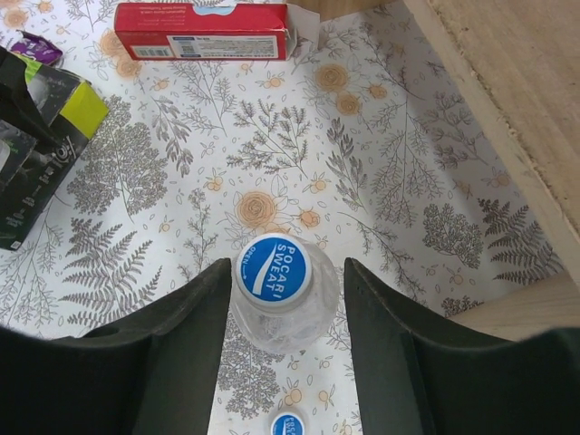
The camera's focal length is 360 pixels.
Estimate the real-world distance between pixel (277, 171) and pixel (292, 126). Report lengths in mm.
about 57 mm
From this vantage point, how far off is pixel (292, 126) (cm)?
about 39.5 cm
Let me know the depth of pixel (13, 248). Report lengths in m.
about 0.349 m
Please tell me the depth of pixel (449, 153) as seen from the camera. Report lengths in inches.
about 15.1 in
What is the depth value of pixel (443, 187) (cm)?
about 37.2 cm
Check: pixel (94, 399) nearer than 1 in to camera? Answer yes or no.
no
